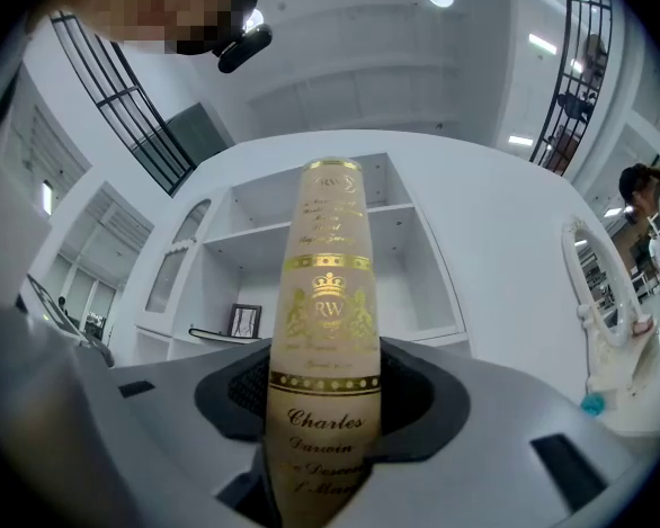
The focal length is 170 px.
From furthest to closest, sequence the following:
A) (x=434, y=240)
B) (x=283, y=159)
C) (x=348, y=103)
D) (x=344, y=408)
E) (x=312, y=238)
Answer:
(x=348, y=103) > (x=283, y=159) > (x=434, y=240) > (x=312, y=238) > (x=344, y=408)

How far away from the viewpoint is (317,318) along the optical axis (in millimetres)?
78

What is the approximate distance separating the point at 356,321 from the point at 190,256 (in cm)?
62.0

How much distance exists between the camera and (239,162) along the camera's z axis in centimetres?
147.9

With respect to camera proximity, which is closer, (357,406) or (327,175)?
(357,406)

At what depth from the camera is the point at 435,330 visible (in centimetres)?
25.2

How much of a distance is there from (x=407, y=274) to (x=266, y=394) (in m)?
0.54

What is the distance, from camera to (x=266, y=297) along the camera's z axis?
0.62 m

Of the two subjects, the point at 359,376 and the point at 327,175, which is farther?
the point at 327,175

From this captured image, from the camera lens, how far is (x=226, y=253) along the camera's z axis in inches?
22.33

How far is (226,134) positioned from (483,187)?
4112 mm

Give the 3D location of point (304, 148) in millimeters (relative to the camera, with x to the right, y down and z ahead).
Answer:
(-222, -991, 1266)

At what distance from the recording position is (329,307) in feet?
0.26

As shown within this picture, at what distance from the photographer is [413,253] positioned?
1.469ft

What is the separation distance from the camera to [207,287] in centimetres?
51.1

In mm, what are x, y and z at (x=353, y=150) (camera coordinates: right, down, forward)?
(164, -816, 1065)

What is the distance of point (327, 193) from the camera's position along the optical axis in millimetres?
106

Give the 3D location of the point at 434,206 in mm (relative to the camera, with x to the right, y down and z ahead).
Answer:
(467, -254, 663)

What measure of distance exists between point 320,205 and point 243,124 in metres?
4.50

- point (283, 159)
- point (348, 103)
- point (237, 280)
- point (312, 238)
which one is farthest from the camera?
point (348, 103)

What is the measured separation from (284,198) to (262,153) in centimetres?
116.1

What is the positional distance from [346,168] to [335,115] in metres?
4.35

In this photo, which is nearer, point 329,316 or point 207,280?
point 329,316
